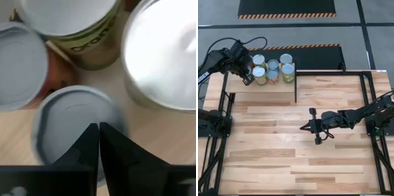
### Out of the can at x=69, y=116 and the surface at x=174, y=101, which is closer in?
the surface at x=174, y=101

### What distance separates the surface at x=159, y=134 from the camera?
approx. 179 millimeters

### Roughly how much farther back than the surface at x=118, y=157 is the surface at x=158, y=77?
approx. 24 millimeters

